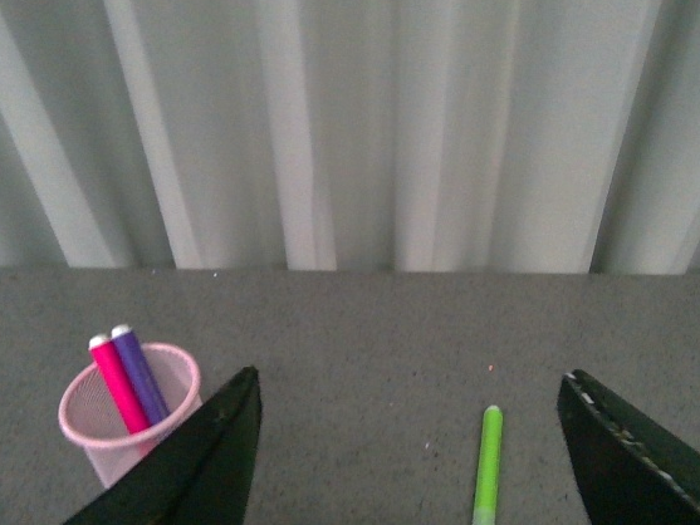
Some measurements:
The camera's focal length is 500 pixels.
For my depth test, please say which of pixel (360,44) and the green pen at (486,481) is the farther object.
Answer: pixel (360,44)
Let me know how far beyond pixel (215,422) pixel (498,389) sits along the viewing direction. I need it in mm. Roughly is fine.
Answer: 369 mm
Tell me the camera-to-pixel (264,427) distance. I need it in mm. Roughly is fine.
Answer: 427 mm
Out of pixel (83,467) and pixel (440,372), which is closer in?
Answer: pixel (83,467)
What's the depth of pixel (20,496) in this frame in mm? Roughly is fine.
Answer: 384 mm
